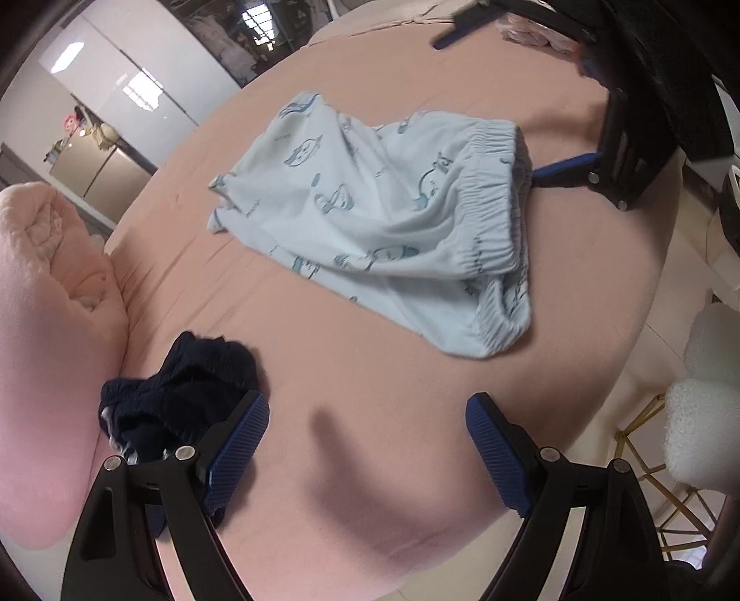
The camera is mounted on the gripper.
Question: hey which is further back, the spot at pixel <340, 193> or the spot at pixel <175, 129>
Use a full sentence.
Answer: Of the spot at pixel <340, 193> and the spot at pixel <175, 129>, the one with the larger depth is the spot at pixel <175, 129>.

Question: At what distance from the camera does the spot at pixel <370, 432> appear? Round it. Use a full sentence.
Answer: The estimated depth of the spot at pixel <370, 432> from the camera is 5 inches.

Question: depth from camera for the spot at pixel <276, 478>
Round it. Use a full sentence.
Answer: The spot at pixel <276, 478> has a depth from the camera of 6 inches.

